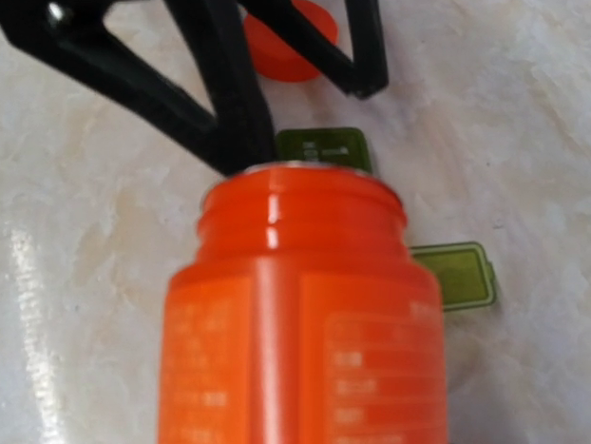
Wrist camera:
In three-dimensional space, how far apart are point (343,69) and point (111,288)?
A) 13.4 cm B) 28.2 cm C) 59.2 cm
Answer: A)
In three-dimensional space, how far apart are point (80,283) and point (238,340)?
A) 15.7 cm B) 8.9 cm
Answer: A)
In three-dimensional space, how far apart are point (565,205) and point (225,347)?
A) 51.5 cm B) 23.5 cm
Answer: B)
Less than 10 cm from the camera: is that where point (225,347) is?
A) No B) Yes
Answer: B)
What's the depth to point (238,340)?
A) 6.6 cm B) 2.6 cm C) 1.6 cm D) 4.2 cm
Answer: A)
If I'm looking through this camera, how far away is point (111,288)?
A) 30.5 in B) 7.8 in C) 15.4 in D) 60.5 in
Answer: B)
